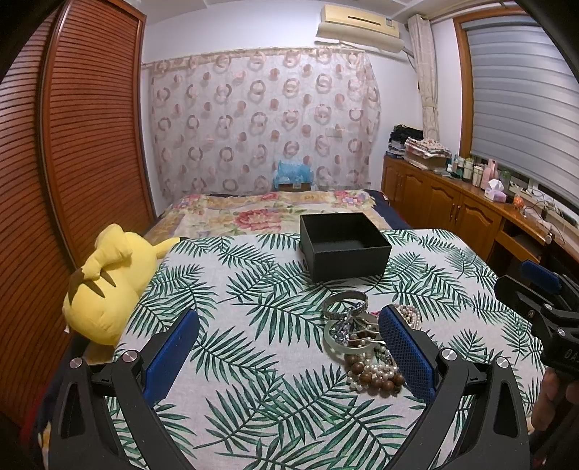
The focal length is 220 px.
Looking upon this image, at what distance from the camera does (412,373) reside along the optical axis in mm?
68

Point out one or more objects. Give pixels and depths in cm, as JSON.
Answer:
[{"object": "yellow plush toy", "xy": [109, 282], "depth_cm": 47.1}]

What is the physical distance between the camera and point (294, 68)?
1.614 meters

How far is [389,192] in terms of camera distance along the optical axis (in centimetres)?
214.4

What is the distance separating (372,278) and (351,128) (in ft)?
6.736

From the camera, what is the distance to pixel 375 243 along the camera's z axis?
0.378 metres

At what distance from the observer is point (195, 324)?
104 mm

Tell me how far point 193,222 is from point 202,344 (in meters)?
1.065

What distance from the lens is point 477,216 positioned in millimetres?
1020

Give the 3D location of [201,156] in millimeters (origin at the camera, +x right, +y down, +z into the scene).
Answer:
(-864, -886, 1943)

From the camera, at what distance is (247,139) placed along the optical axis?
1.934 m

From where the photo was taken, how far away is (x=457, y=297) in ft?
0.962

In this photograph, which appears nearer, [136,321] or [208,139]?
[136,321]

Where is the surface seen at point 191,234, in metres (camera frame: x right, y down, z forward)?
(-0.488, -0.057, 1.038)

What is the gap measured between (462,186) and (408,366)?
5.409 feet

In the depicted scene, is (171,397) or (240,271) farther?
(240,271)

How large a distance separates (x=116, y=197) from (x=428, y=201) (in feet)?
6.885

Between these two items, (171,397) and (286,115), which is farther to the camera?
(286,115)
